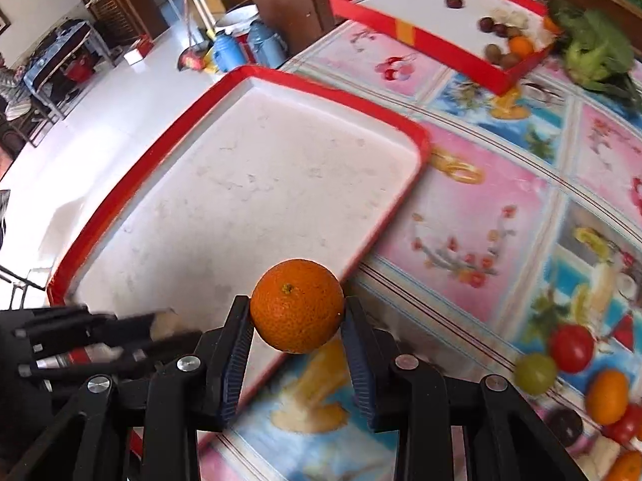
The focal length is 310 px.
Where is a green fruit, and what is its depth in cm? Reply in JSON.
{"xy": [535, 374], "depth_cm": 11.5}
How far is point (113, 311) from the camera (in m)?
0.219
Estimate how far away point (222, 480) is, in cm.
14.6
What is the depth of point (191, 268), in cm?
22.0
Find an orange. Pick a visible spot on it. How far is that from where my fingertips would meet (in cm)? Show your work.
Where the fingertips would meet: at (297, 309), depth ≈ 12.9 cm
Orange: at (297, 305), depth ≈ 10.2 cm
Ahead = object depth − fingertip depth = 10.2 − 12.9 = -2.7 cm
Right of the fingertips ≈ 0.0 cm
Down from the fingertips ≈ -0.9 cm
Distance = √(ahead² + right² + down²) = √((-2.7)² + 0.0² + (-0.9)²) = 2.8 cm
